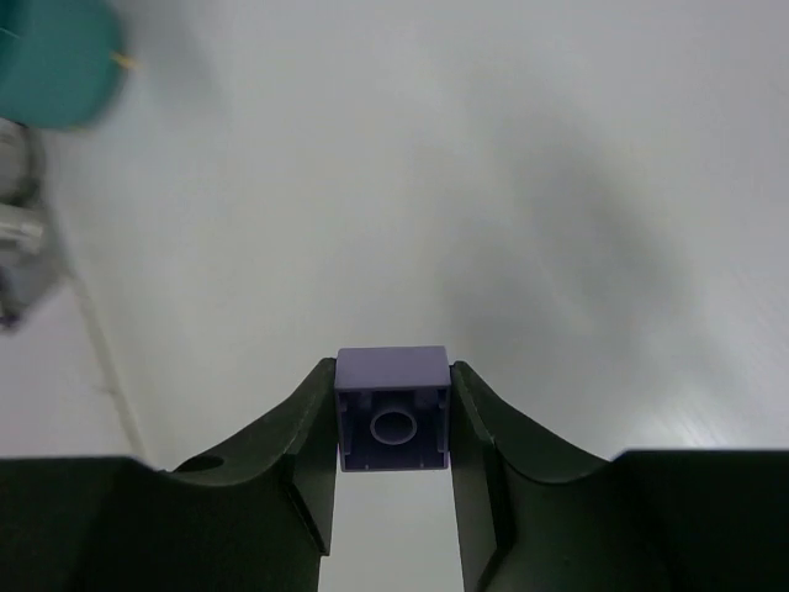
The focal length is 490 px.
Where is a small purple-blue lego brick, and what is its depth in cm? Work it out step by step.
Location: (390, 389)
Edge pixels: (391, 348), (394, 469)
Size in the image = sqrt((394 - 391)**2 + (469 - 348)**2) = 121 px
Physical size ~ 3.4 cm
Distance = focal length * physical size / size in the image = 490 * 3.4 / 121 = 13.8 cm
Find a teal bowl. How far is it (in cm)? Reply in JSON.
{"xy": [58, 43], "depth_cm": 39.9}
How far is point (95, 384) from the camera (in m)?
0.458
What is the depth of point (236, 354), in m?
0.396
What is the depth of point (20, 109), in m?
0.424
